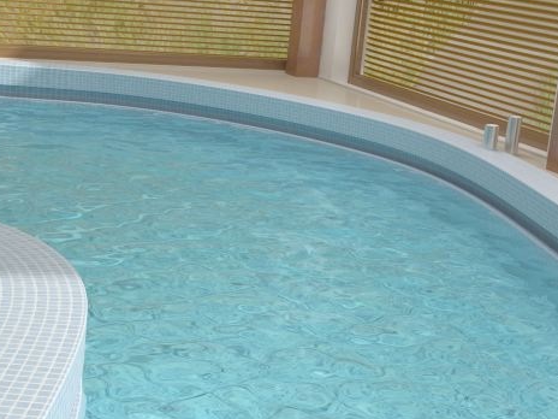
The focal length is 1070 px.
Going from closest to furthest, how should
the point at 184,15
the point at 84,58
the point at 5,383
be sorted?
the point at 5,383 → the point at 84,58 → the point at 184,15

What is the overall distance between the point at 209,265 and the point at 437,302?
1.27 metres

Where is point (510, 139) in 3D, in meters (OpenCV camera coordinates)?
(1.93, -0.59, 8.87)

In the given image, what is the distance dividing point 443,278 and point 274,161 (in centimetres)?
300

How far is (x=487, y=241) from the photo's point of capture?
7133 mm

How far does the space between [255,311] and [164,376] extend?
968mm

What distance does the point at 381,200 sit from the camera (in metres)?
7.97

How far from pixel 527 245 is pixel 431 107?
394 cm

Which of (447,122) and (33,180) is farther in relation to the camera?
(447,122)

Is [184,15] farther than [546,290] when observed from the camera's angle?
Yes

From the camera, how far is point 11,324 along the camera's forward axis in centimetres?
397

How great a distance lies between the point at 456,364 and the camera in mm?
4950

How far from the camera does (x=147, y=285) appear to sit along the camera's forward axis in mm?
5569

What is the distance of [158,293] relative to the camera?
5.48m

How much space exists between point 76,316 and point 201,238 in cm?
242

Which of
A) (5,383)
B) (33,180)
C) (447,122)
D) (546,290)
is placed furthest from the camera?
(447,122)

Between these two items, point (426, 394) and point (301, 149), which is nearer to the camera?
point (426, 394)

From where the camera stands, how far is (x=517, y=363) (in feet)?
16.5

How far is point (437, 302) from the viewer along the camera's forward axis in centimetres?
578

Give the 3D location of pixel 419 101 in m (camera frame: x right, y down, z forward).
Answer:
(1.46, -1.12, 11.07)

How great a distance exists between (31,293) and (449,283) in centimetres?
269

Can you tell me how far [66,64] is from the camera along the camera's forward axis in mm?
11609

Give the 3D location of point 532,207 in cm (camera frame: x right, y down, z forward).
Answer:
(173, -1, 730)
